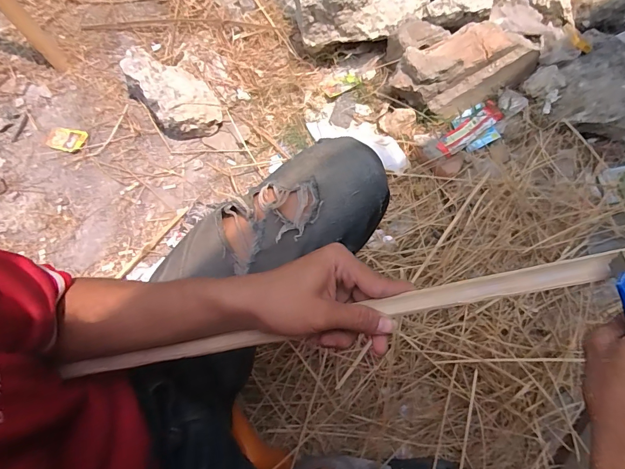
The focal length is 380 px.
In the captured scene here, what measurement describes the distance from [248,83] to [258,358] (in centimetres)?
78.7

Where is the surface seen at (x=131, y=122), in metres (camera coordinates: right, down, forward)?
(-0.500, -0.313, 1.093)

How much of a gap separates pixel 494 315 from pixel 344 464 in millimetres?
417

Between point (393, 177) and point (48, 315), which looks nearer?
point (48, 315)

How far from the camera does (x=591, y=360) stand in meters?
0.26

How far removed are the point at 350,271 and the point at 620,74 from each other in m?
1.04

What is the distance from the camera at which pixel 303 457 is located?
717 mm

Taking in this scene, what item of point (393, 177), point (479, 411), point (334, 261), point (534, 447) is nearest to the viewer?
point (334, 261)

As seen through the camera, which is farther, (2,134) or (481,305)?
(2,134)

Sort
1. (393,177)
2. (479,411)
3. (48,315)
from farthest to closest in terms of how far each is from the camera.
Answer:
(393,177) > (479,411) > (48,315)

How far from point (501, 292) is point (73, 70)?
4.288ft

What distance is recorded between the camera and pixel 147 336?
1.241 feet

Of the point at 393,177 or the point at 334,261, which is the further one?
the point at 393,177

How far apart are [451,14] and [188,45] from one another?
759mm

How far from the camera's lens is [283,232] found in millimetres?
402

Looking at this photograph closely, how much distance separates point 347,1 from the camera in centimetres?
93.4

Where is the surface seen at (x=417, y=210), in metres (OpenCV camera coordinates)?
(0.258, -0.058, 0.905)

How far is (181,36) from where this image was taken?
1183 mm

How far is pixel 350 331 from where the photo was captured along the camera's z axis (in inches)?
12.99

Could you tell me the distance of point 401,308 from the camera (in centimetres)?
31.8

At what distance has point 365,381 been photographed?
743 millimetres

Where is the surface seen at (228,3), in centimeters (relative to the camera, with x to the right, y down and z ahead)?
(-25.5, -71.3, 118.8)

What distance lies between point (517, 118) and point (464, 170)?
19.9 cm
